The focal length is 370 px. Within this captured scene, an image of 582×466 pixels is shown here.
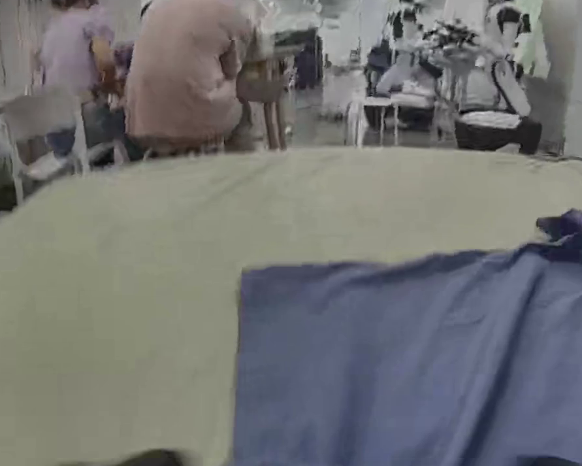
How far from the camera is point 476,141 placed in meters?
2.599

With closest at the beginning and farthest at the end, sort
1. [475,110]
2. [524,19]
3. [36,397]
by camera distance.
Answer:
[36,397] < [524,19] < [475,110]

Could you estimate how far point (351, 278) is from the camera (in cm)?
40.4

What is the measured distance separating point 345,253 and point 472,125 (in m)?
2.615

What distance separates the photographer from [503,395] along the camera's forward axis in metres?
0.240

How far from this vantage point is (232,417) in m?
0.260

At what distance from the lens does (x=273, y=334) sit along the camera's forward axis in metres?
0.338

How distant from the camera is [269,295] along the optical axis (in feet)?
1.292

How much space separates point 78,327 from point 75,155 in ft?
4.057

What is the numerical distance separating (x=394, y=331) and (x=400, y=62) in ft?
11.594

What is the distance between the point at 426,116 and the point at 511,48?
1185mm

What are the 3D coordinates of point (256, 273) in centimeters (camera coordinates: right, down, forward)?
(-4.1, 4.6, 43.1)

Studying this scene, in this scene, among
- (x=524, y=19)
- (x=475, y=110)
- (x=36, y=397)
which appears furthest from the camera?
(x=475, y=110)

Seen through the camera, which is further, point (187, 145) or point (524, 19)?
point (524, 19)

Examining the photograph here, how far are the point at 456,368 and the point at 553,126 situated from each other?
3345 millimetres

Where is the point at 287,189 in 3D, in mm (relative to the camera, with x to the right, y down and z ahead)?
(-8, -82, 697)

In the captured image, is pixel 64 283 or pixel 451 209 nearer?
pixel 64 283

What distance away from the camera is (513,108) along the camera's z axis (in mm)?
2559

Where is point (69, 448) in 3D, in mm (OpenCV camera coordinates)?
(-190, 164, 239)

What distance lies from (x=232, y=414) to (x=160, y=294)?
0.204 metres

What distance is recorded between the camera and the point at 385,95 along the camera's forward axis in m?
3.440

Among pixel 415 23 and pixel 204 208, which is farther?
pixel 415 23

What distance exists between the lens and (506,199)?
24.10 inches
